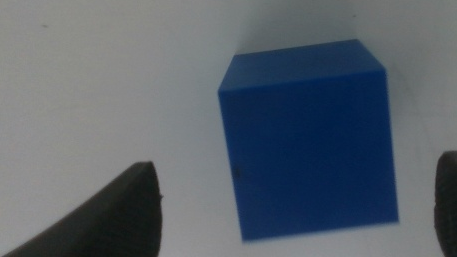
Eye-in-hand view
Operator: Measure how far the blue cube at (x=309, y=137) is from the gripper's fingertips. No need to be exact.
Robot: 0.02 m
